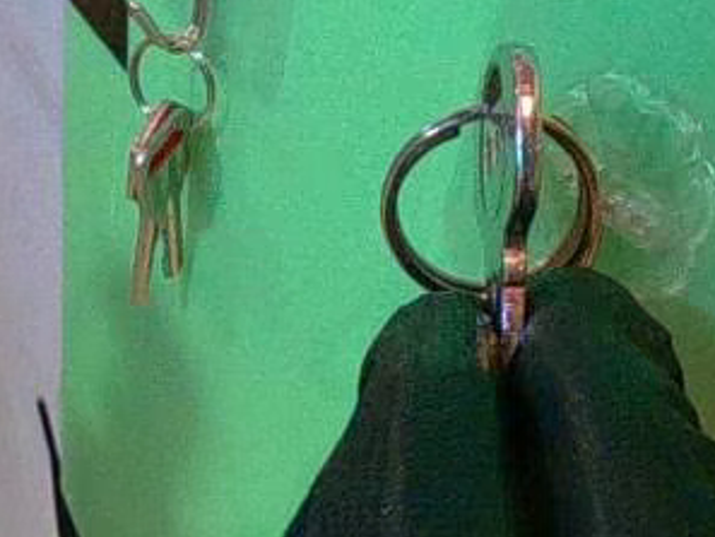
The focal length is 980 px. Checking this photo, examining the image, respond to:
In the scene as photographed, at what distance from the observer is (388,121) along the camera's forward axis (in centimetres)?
14.2

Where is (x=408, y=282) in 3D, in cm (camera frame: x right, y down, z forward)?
(0.8, 0.2, 14.5)

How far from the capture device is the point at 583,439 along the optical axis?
0.235 feet

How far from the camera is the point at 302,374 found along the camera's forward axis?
182 millimetres

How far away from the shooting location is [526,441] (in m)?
0.08

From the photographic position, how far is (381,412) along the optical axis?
0.251 feet

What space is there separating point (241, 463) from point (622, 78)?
0.14 meters

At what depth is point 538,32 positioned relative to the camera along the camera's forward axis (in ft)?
0.37

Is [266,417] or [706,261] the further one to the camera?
[266,417]

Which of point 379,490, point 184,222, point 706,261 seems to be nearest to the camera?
point 379,490

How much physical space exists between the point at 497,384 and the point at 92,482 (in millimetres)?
278

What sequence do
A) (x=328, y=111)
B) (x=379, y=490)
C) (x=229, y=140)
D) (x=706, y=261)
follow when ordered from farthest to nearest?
(x=229, y=140) → (x=328, y=111) → (x=706, y=261) → (x=379, y=490)

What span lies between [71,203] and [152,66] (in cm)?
9.6

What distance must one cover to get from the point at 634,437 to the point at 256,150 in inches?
4.76

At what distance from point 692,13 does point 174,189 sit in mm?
130

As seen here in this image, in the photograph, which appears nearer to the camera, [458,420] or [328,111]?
[458,420]

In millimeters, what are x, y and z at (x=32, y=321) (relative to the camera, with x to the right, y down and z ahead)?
(-123, 20, 380)

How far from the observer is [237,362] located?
0.21m

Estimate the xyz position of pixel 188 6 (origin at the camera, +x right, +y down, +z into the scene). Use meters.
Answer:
(-0.033, -0.052, 0.193)

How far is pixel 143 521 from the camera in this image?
0.957 ft

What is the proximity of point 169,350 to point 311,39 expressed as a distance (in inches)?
4.41

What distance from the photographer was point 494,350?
0.09 meters
